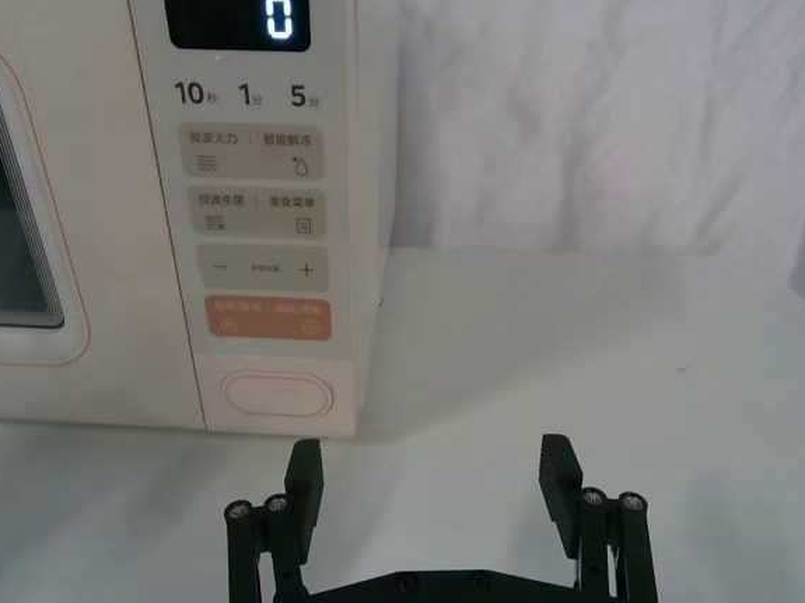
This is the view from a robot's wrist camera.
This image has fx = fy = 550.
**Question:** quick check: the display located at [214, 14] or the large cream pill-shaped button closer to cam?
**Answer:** the display

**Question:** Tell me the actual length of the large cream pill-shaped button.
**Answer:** Maybe 5.7 centimeters.

